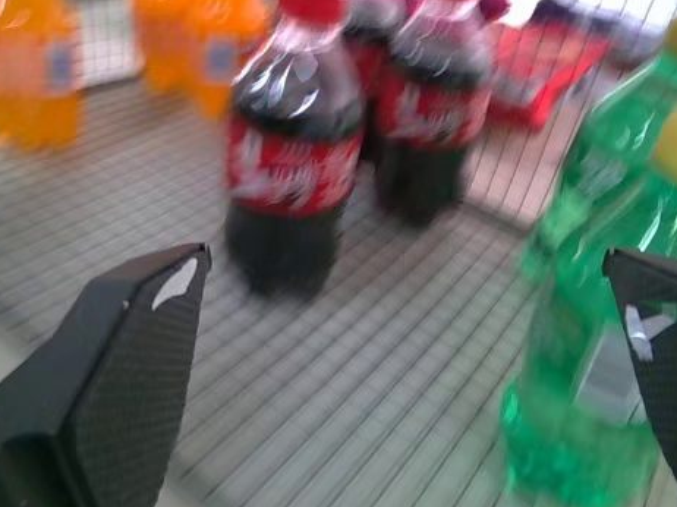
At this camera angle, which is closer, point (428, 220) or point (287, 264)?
point (287, 264)

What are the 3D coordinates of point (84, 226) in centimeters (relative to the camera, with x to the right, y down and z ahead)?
(-14.6, -1.6, 33.2)

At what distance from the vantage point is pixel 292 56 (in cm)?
24.0

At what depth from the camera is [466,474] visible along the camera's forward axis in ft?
0.793

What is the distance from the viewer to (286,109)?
0.242 metres

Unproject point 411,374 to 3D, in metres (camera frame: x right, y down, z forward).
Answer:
(0.035, 0.058, 0.279)

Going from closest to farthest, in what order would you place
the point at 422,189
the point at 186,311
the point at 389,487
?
the point at 186,311
the point at 389,487
the point at 422,189

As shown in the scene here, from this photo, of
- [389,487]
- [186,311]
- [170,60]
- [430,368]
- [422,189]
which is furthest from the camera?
[170,60]

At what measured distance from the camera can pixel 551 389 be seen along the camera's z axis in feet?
0.664

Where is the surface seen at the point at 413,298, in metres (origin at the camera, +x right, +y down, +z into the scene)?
(0.042, 0.025, 0.321)

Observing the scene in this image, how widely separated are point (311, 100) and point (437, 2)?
10.7 centimetres

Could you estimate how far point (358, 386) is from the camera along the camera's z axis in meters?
0.269

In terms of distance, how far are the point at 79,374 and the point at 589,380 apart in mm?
170

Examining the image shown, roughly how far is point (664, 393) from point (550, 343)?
115 mm

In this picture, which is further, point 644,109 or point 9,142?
point 9,142

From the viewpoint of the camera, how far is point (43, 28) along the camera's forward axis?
34.3cm

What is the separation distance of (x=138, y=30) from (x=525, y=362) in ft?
1.247

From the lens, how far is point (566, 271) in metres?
0.184

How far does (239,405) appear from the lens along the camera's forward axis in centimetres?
25.2

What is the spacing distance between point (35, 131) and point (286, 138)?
205 millimetres

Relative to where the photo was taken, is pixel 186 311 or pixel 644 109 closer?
pixel 186 311

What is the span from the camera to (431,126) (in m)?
0.321

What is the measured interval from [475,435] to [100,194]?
0.260m
